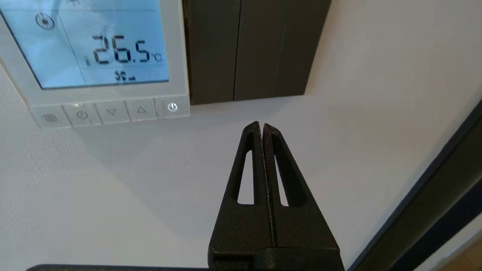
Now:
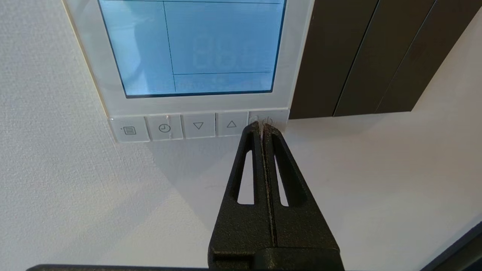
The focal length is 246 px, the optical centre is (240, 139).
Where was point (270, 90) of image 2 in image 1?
[167, 80]
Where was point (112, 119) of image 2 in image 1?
[32, 109]
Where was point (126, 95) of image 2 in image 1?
[41, 88]
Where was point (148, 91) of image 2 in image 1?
[60, 83]
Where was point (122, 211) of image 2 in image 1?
[65, 197]
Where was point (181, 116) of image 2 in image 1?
[94, 104]
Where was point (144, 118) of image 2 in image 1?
[61, 106]
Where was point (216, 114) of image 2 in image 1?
[125, 101]
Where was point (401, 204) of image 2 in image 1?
[331, 180]
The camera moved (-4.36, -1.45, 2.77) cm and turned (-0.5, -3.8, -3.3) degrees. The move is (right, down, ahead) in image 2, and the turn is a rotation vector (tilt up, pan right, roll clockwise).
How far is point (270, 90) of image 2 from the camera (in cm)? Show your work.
In image 1: (167, 80)
Lens distortion: small
With the camera's turn undone = (167, 80) rotated by (0.5, 3.8, 3.3) degrees = (188, 75)
Disparity in x = 188 - 270 = -82 px
Pixels from centre = 188 - 240 = -52 px
Depth = (focal length * move right - pixels from centre * move ahead) / disparity = (246 * (-4.36) - (-52) * 2.77) / (-82) = (-1072.56 - (-144.04)) / (-82) = -928.52 / (-82) = 11.3 cm
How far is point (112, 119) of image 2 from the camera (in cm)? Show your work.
In image 1: (32, 109)
Lens distortion: small
With the camera's turn undone = (32, 109) rotated by (0.5, 3.8, 3.3) degrees = (60, 98)
Disparity in x = 60 - 112 = -52 px
Pixels from centre = 60 - 240 = -180 px
Depth = (focal length * move right - pixels from centre * move ahead) / disparity = (246 * (-4.36) - (-180) * 2.77) / (-52) = (-1072.56 - (-498.6)) / (-52) = -573.96 / (-52) = 11.0 cm
